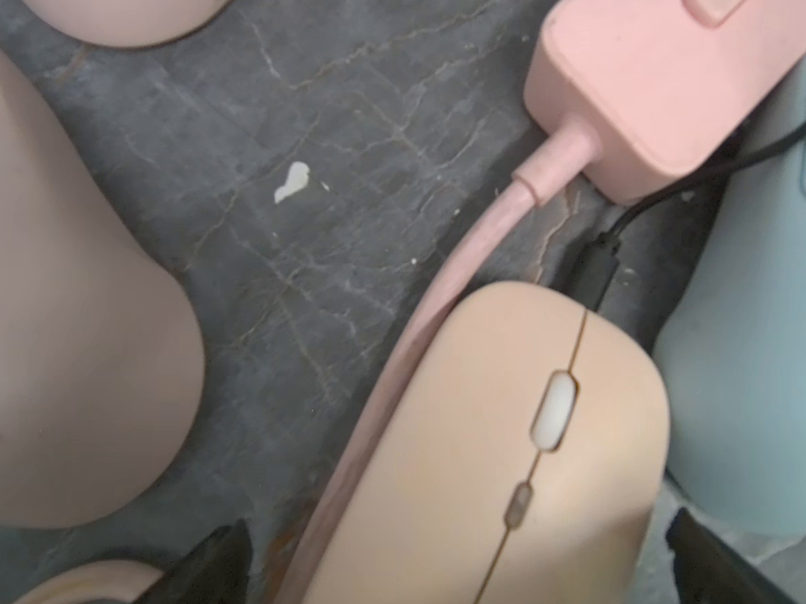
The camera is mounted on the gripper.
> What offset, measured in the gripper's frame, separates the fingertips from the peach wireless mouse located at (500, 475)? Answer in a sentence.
Using the gripper's own axes, the move from the fingertips to the peach wireless mouse located at (500, 475) is 0.8cm to the right, 1.6cm up and 0.2cm forward.
